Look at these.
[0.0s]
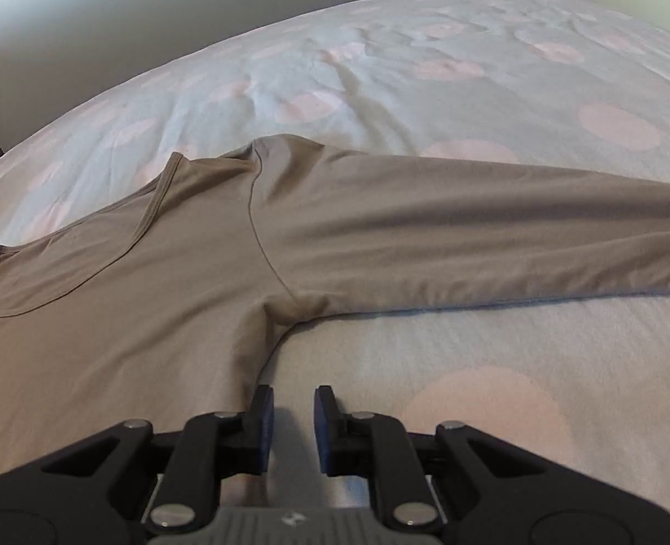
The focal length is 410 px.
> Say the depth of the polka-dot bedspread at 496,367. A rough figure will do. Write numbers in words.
sixteen centimetres
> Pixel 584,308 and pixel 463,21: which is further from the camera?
pixel 463,21
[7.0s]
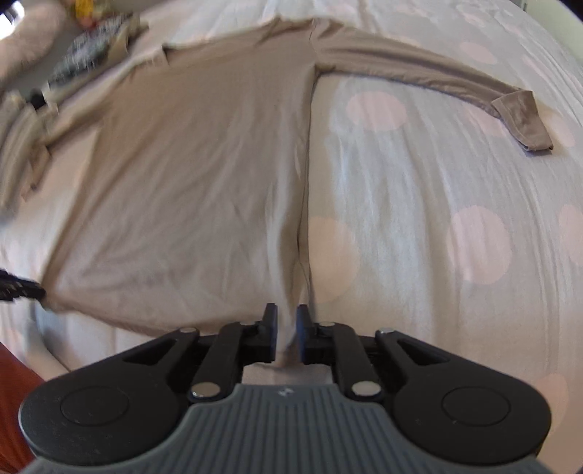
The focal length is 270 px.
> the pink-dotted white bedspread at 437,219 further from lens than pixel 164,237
no
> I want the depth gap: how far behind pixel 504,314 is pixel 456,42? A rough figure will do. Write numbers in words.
thirteen centimetres
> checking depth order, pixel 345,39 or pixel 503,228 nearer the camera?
pixel 503,228
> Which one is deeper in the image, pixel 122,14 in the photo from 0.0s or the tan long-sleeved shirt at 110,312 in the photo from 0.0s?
pixel 122,14 in the photo from 0.0s
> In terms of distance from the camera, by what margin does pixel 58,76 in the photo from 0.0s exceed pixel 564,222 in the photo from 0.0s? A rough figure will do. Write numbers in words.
one hundred eighteen centimetres
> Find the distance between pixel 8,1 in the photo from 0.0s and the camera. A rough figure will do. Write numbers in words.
one hundred seven centimetres
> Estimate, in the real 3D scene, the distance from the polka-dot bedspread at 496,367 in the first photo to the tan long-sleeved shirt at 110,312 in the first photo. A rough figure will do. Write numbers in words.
twenty-two centimetres
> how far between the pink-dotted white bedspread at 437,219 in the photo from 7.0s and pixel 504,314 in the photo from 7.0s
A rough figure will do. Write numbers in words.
eleven centimetres
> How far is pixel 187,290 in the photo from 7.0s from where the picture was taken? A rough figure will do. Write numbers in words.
twenty-five centimetres
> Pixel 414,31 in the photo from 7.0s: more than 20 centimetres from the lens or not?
yes
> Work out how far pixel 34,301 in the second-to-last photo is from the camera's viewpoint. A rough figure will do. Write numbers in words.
twenty-seven centimetres
